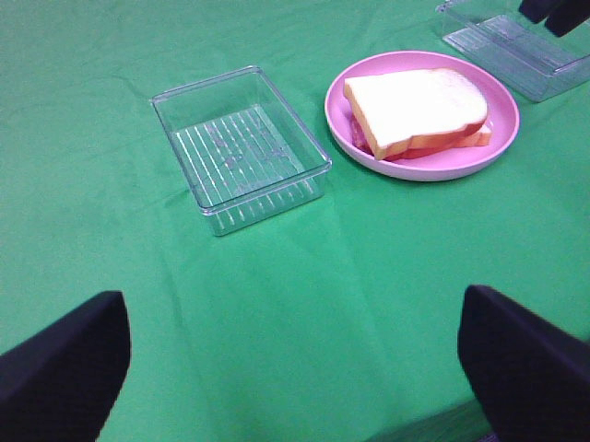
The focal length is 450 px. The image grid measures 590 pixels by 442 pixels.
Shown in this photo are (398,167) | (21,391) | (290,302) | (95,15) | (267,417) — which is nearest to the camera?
(21,391)

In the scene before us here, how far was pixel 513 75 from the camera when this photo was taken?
56.9 cm

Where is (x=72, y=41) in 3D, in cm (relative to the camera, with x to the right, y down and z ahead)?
(-32.9, -23.7, 68.6)

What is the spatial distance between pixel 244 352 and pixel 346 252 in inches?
5.05

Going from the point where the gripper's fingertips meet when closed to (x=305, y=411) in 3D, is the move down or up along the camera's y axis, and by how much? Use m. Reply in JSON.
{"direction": "down", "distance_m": 0.123}

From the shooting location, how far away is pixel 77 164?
514 mm

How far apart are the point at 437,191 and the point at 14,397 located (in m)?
0.441

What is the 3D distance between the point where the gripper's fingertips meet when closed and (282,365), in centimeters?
25.7

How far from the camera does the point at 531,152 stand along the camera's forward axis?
49.9cm

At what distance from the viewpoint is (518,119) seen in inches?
19.26

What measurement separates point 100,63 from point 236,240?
378 mm

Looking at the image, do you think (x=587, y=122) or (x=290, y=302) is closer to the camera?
(x=290, y=302)

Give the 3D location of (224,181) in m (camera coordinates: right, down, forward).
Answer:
(-0.074, -0.020, 0.488)

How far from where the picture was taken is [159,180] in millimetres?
492

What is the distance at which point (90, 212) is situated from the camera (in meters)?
0.468

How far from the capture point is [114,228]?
1.484 feet

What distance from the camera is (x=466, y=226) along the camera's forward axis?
1.437ft

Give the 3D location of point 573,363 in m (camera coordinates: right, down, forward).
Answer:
(0.049, 0.028, 0.080)

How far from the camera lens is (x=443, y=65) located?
1.858ft

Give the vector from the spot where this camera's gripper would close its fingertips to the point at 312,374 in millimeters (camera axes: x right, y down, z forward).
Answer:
(15, 102, 232)

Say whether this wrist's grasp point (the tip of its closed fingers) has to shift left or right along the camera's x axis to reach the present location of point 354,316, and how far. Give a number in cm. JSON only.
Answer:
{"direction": "right", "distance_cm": 5.2}

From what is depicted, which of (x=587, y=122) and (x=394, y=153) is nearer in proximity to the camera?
(x=394, y=153)

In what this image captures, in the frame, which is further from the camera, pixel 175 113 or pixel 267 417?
pixel 175 113

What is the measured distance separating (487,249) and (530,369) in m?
0.356

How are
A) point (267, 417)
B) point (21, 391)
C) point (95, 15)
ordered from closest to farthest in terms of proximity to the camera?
1. point (21, 391)
2. point (267, 417)
3. point (95, 15)

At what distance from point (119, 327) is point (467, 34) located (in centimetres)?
61.8

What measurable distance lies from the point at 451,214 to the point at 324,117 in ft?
0.634
